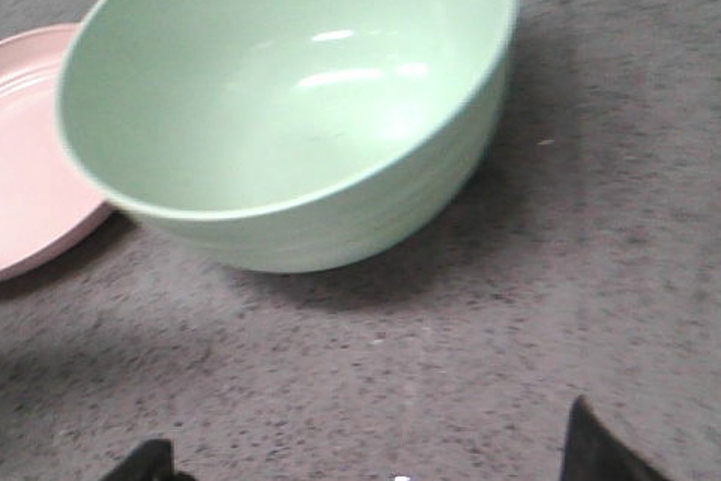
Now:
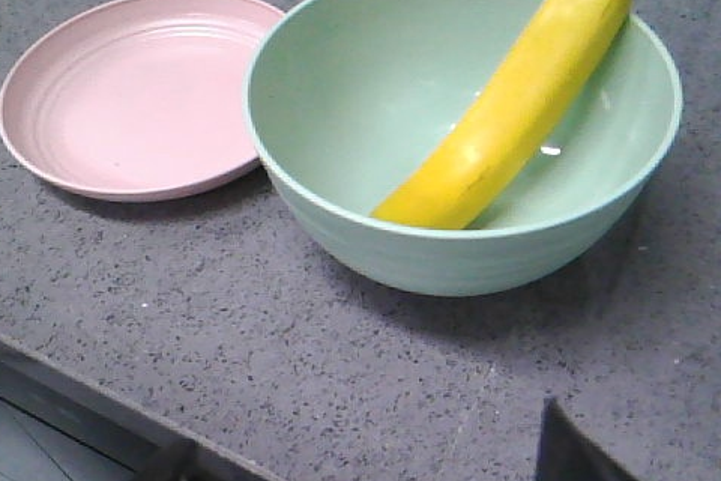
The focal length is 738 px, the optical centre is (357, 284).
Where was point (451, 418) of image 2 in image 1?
[397, 396]
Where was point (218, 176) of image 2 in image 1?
[84, 222]
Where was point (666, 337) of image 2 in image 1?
[597, 229]
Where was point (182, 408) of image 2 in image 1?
hidden
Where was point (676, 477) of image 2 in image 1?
[651, 379]
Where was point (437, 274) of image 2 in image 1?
[319, 252]
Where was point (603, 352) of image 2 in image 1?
[536, 268]
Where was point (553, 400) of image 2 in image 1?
[497, 338]
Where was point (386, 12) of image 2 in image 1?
out of view
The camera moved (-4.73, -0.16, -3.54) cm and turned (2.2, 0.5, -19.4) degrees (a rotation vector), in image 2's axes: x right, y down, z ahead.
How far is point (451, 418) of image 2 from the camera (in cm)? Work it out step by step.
In image 1: (397, 396)
Lens distortion: small
With the camera's turn undone = (397, 396) rotated by (-2.2, -0.5, 19.4) degrees = (346, 431)
Disparity in x = 346 - 451 = -105 px
Pixels from centre = 346 - 357 = -11 px
Depth = (focal length · move right - pixels from centre · move ahead) / disparity = (738 · (-4.73) - (-11) · (-3.54)) / (-105) = (-3490.74 - 38.94) / (-105) = -3529.68 / (-105) = 33.6 cm
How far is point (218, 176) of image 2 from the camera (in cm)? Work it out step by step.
In image 1: (84, 222)
Lens distortion: small
With the camera's turn undone = (84, 222) rotated by (-2.2, -0.5, 19.4) degrees = (109, 162)
Disparity in x = 109 - 218 = -109 px
Pixels from centre = 109 - 357 = -248 px
Depth = (focal length · move right - pixels from centre · move ahead) / disparity = (738 · (-4.73) - (-248) · (-3.54)) / (-109) = (-3490.74 - 877.92) / (-109) = -4368.66 / (-109) = 40.1 cm
